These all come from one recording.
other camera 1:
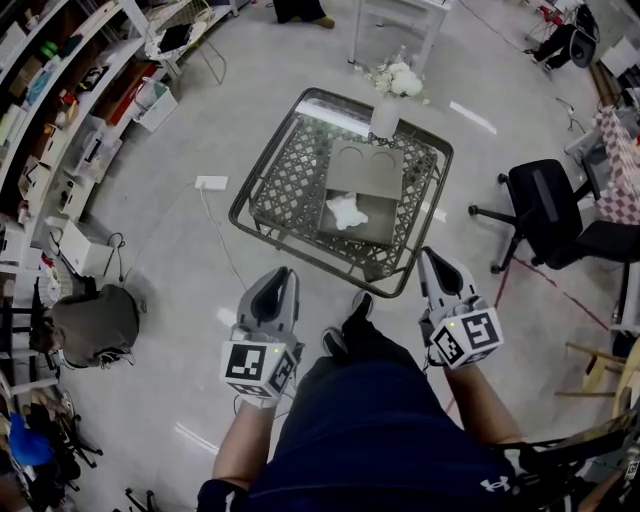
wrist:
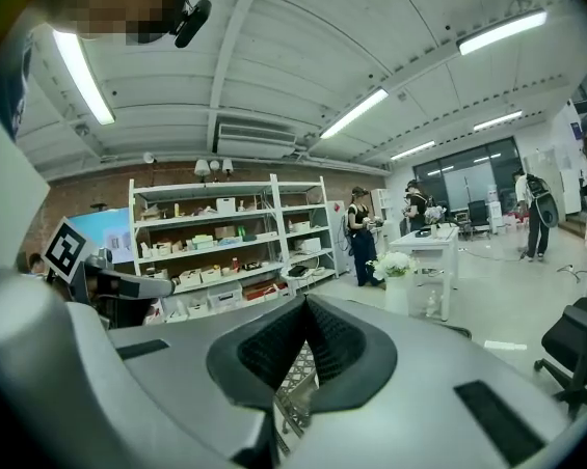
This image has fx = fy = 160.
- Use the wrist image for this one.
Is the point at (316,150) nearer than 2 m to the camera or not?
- Nope
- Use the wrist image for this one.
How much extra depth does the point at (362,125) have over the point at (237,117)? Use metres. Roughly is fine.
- 0.5 m
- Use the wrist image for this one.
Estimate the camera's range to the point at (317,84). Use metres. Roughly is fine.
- 1.5 m
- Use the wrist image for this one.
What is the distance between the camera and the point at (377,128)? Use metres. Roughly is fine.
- 2.6 m
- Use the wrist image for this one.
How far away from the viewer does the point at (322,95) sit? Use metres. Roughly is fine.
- 1.7 m
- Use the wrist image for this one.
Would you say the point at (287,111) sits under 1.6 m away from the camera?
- Nope
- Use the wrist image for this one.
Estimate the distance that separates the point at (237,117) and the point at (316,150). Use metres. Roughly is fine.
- 2.1 m
